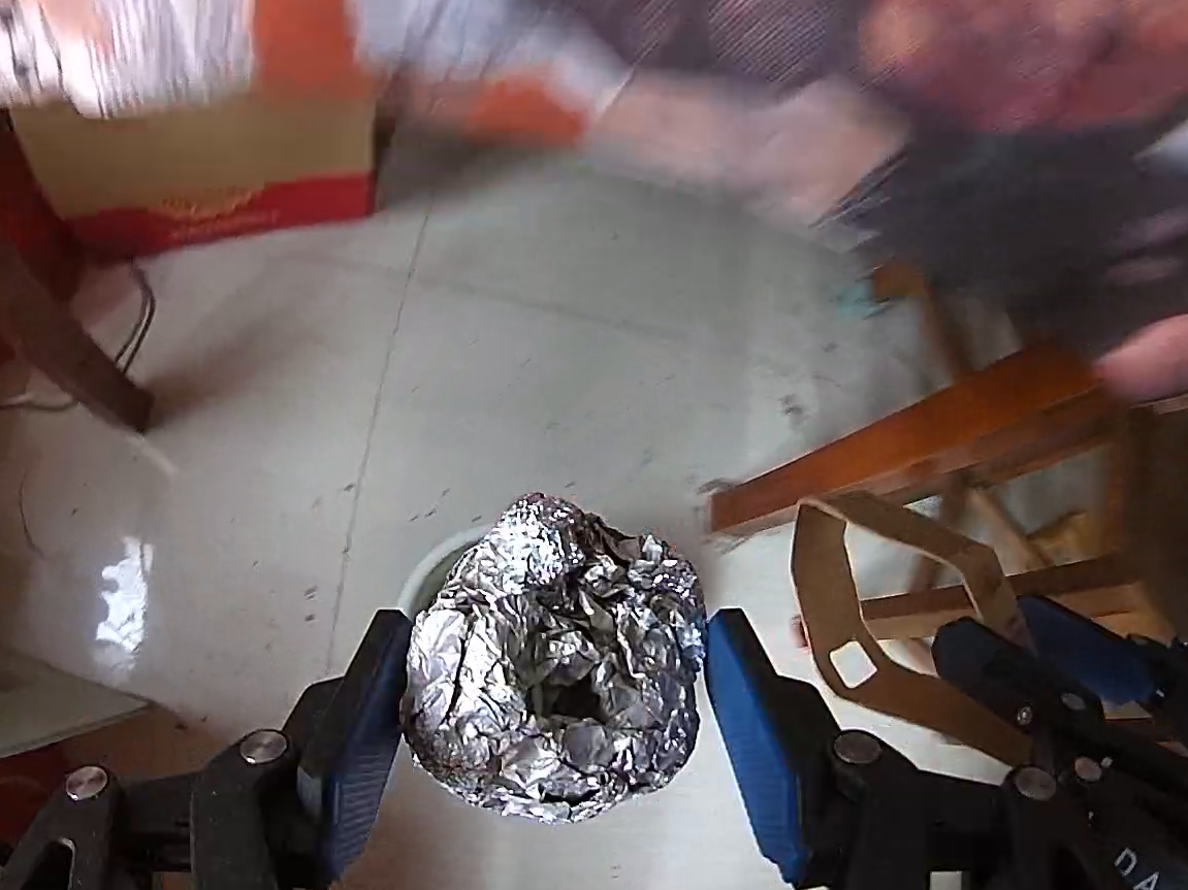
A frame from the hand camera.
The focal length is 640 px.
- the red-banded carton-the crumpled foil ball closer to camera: The crumpled foil ball
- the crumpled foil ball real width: 4.9 cm
